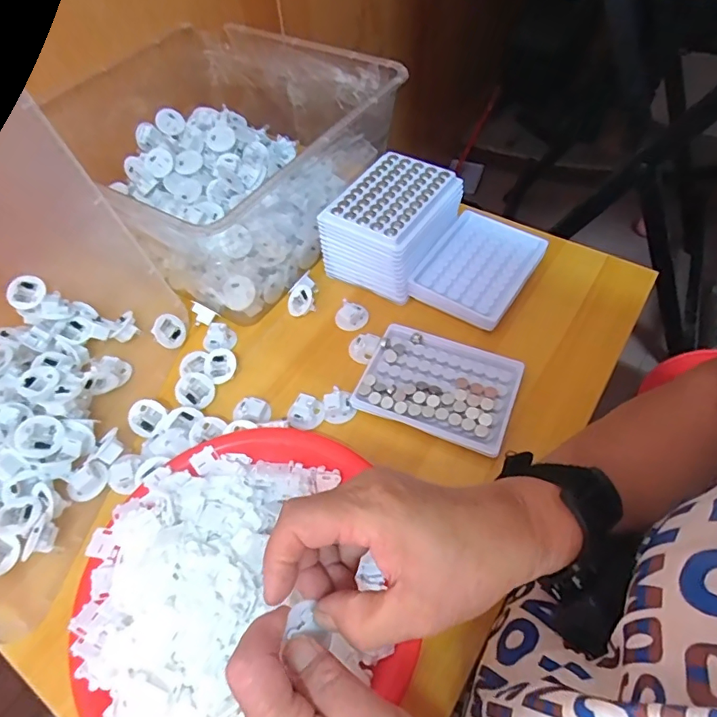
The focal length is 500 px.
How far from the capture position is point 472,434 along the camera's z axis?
1.317 feet

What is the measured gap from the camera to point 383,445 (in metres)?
0.418

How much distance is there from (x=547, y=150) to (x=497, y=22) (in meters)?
0.364

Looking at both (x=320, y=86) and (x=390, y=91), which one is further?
(x=320, y=86)

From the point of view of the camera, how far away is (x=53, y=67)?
49.2 centimetres

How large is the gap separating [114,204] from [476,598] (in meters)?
0.382

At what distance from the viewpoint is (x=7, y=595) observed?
0.358 m

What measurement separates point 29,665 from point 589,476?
378 millimetres

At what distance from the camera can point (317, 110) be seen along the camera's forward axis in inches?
22.60

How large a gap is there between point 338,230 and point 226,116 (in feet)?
0.723

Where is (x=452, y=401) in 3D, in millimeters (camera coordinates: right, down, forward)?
(79, 36, 417)

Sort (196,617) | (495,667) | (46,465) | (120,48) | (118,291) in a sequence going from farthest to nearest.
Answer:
(120,48), (118,291), (46,465), (196,617), (495,667)

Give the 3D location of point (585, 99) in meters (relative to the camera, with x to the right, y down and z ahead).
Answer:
(0.555, -0.631, 1.212)

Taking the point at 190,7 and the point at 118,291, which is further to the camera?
the point at 190,7

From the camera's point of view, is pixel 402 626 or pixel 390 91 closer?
pixel 402 626

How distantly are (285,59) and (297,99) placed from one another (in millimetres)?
42

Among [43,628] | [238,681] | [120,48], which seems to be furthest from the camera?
[120,48]

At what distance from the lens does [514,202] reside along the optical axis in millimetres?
1304

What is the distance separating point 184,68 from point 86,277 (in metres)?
0.302

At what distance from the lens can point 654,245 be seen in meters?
0.811

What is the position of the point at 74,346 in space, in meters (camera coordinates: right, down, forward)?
(-0.263, -0.011, 0.460)

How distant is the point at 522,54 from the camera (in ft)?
3.794

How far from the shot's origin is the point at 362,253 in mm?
482
